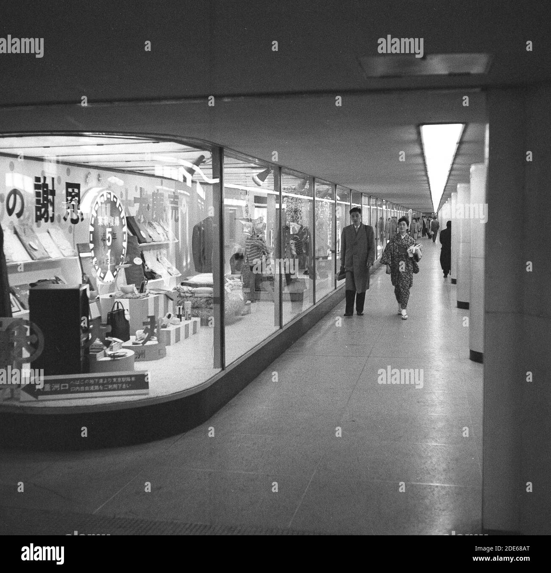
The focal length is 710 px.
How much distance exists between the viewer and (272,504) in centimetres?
466

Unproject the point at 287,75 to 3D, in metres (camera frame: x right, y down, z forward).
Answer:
(0.06, -1.13, 3.79)

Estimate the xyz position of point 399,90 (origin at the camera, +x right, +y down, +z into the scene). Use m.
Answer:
(0.72, -1.13, 4.10)

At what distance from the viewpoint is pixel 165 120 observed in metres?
5.34

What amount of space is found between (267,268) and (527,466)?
659 cm

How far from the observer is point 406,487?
4934mm

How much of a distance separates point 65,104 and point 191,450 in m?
2.82

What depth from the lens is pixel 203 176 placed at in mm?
7230

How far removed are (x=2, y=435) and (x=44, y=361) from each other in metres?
0.72

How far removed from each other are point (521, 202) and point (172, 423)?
3474 millimetres

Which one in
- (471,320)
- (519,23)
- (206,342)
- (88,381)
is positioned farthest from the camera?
(471,320)

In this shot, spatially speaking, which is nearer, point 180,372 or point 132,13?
point 132,13

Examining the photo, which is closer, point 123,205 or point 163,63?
point 163,63

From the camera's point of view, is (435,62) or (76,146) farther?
(76,146)

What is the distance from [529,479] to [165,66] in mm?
3063

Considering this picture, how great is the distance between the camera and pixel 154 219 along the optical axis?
7.05m

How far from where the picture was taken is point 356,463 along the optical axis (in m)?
5.44

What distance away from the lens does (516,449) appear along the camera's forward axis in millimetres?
4164

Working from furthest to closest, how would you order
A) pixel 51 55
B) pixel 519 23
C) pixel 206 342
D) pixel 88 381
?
pixel 206 342, pixel 88 381, pixel 51 55, pixel 519 23

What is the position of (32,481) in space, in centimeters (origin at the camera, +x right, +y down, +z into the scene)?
(-174, 140, 508)

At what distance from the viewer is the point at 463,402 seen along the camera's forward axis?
720cm

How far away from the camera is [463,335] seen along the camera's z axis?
11.2m
